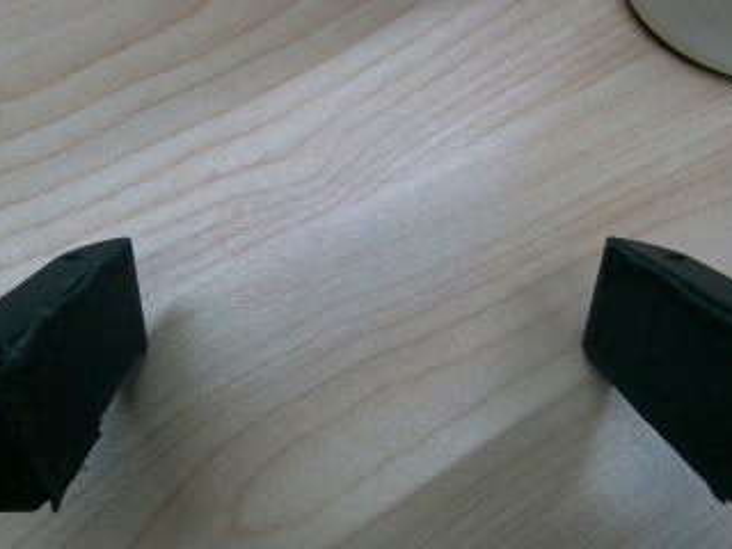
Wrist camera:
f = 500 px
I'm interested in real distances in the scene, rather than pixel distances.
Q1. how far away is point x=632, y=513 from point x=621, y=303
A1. around 4.0 centimetres

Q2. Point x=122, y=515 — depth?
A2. around 8.5 centimetres

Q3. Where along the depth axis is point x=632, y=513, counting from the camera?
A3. around 9.1 centimetres

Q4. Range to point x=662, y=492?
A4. around 9.3 centimetres

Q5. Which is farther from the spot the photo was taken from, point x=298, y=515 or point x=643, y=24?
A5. point x=643, y=24

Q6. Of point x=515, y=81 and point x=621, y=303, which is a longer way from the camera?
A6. point x=515, y=81

